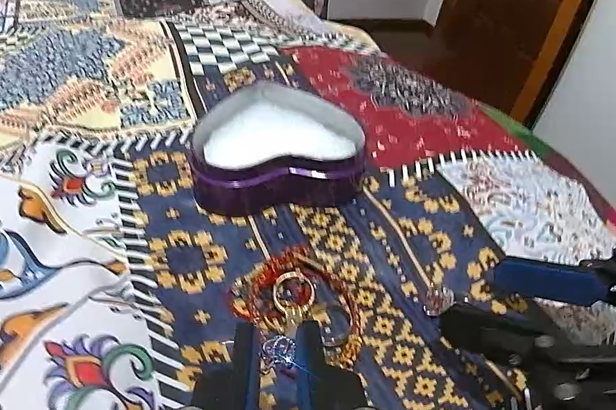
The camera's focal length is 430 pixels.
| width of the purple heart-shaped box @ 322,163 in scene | 10.1 centimetres |
